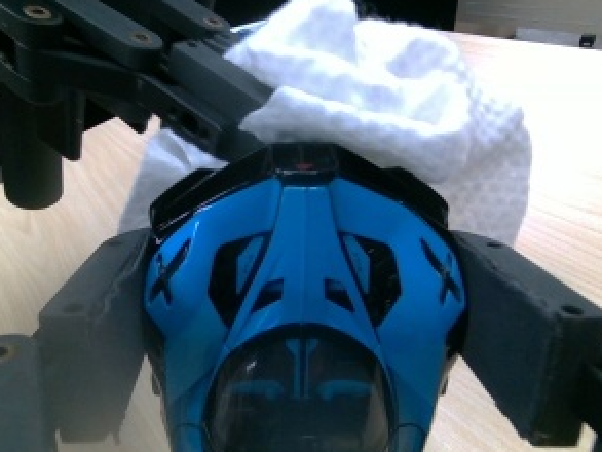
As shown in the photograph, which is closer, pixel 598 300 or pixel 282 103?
pixel 282 103

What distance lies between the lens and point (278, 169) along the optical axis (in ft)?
0.245

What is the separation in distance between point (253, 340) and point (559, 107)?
0.403 meters

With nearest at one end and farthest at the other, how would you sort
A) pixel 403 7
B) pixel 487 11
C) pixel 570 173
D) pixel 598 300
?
pixel 598 300, pixel 570 173, pixel 403 7, pixel 487 11

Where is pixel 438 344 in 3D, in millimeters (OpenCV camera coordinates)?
(23, 20, 79)

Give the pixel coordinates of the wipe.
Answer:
(383, 83)

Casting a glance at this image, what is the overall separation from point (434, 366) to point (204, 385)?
40 mm

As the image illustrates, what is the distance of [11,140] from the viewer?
16.0 cm

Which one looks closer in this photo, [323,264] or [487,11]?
[323,264]

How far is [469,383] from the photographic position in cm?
21.8

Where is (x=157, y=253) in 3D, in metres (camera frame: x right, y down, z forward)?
(-0.025, 0.005, 0.077)

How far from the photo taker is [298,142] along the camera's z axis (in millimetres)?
96

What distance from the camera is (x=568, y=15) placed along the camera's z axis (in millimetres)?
1884

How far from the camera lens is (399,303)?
77 millimetres

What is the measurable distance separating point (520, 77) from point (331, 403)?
454 mm

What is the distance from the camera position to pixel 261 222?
73mm

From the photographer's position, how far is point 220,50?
10.6cm

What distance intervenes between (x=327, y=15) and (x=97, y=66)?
54 millimetres
